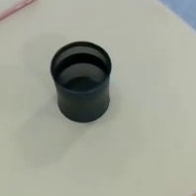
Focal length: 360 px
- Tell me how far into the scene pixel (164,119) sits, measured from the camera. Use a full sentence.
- The camera's distance to pixel (164,119) comes out to 555mm.
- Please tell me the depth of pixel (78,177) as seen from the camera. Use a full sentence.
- The depth of pixel (78,177) is 512mm.
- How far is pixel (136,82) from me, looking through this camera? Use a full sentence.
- From the viewpoint of this photo, pixel (136,82) is 585mm away.
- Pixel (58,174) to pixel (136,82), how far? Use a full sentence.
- The distance of pixel (58,174) from pixel (136,82) is about 195mm.
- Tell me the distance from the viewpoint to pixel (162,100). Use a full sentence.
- From the look of it, pixel (162,100) is 570mm from the camera.
